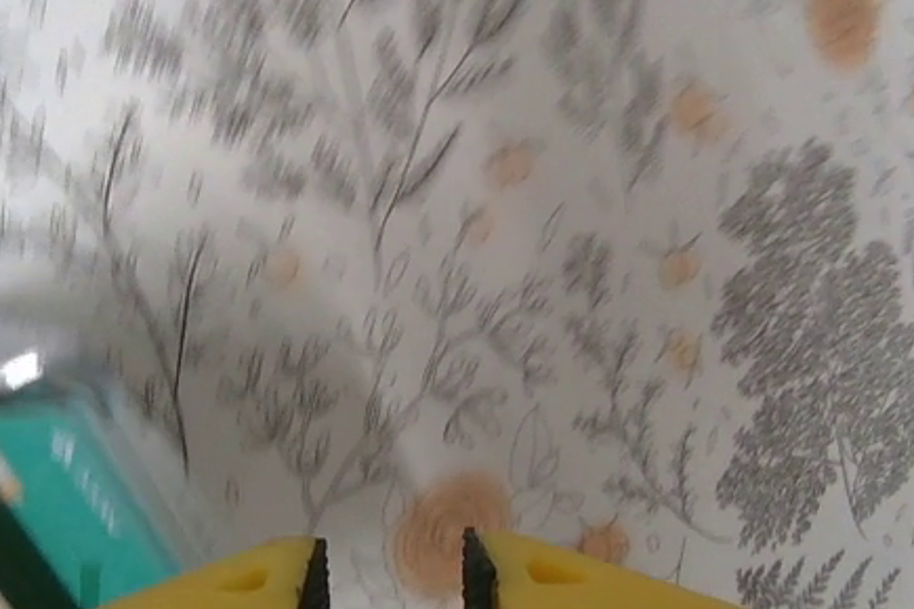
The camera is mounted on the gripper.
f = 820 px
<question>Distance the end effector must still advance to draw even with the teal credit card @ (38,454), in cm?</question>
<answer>3.1 centimetres</answer>
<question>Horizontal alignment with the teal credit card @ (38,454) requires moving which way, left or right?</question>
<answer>left</answer>
